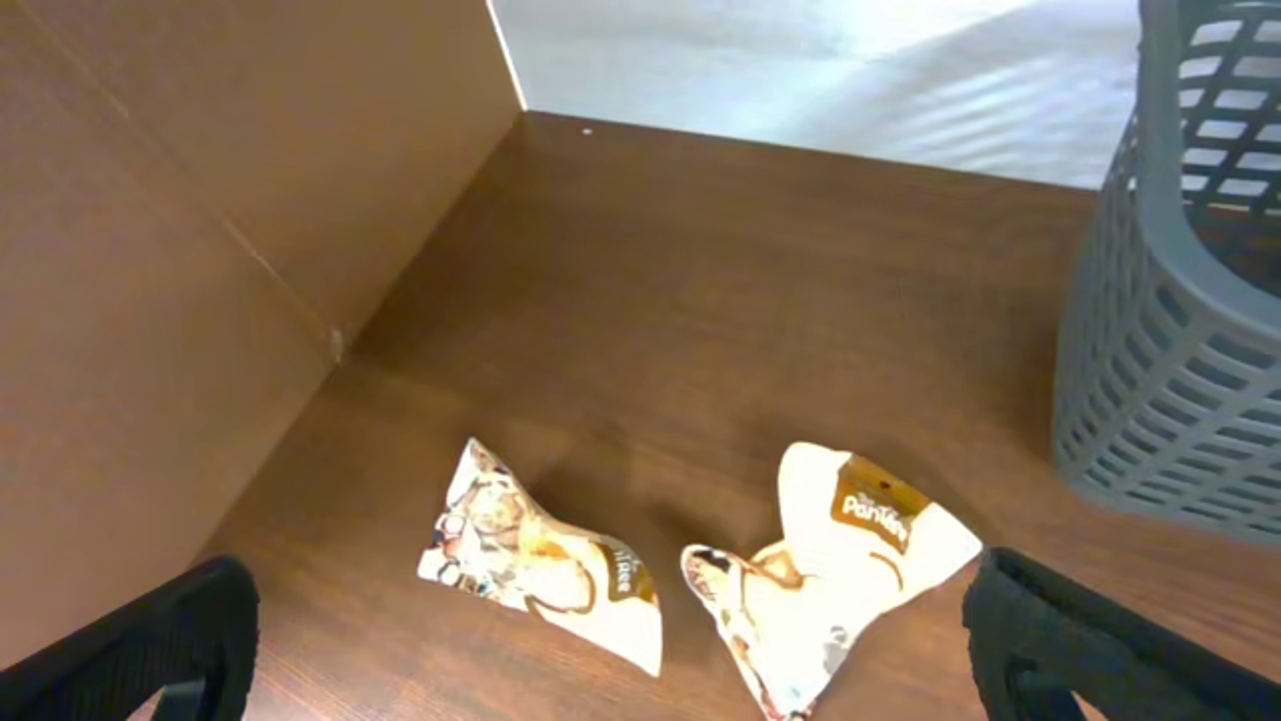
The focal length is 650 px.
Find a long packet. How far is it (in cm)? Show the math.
Pixel: (513, 557)
Edge pixels: (446, 508), (654, 595)
Apparent span = sqrt((654 - 446)**2 + (595 - 508)**2) = 225 px
Physical span ~ 17.9 cm
Distance = focal length * physical span / apparent span = 650 * 17.9 / 225 = 51.7 cm
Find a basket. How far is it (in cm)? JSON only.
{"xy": [1167, 383], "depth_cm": 33.5}
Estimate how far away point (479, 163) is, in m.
0.83
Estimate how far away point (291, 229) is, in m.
0.60
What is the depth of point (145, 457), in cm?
52.8
